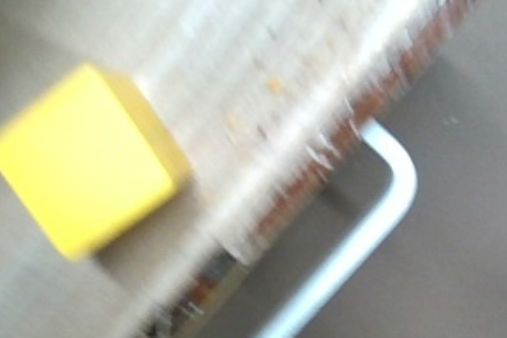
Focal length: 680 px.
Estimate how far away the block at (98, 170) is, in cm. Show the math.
Actual size ≈ 5.4 cm
Edge pixels: (42, 95), (137, 223)
Apparent size = √((137 - 42)² + (223 - 95)²) = 159 px
Distance from the camera = focal length · actual size / apparent size = 680 · 5.4 / 159 = 23.1 cm
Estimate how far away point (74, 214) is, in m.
0.236
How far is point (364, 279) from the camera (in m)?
0.398
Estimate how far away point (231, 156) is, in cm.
27.5
